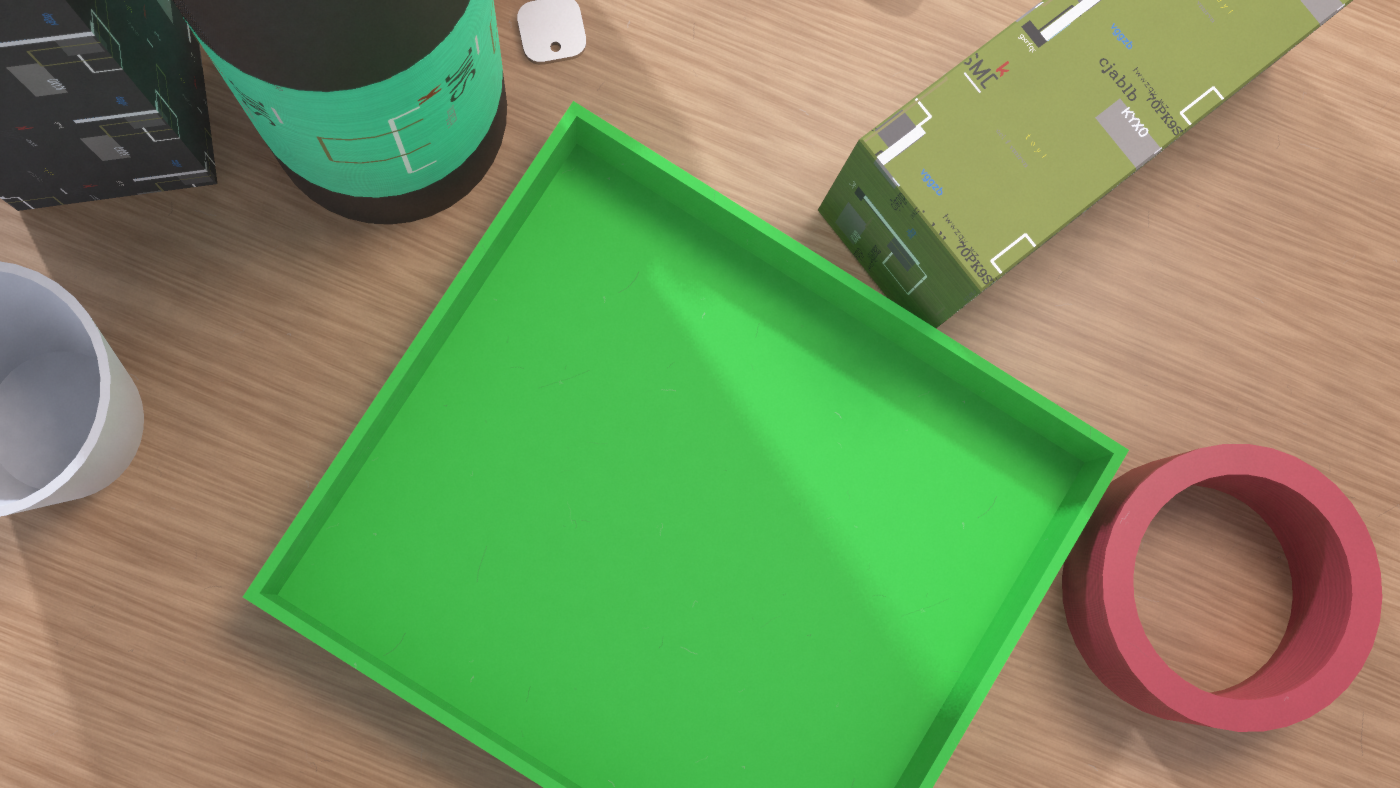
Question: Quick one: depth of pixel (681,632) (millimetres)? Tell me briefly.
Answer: About 594 millimetres from the camera.

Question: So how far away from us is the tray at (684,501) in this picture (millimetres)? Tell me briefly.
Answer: 600 millimetres or so.

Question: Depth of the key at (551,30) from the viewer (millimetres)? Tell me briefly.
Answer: 620 millimetres or so.

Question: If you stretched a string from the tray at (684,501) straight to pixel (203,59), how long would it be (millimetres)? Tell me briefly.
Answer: Estimated: 239 millimetres.

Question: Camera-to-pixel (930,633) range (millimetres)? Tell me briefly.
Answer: Pixel (930,633) sits about 600 millimetres away.

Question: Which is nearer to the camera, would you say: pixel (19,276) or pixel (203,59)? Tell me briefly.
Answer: pixel (19,276)

